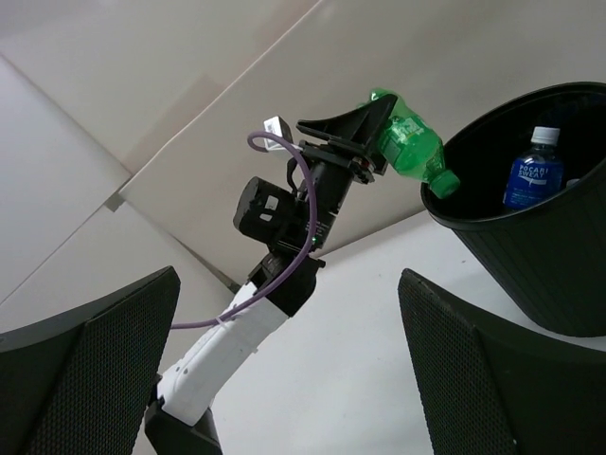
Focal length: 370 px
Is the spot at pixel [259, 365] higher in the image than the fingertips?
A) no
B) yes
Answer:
A
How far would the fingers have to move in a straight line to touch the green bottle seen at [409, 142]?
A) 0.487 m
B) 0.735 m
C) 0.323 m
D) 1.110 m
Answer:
C
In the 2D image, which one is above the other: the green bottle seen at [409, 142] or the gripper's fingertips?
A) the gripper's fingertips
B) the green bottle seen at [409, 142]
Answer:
B
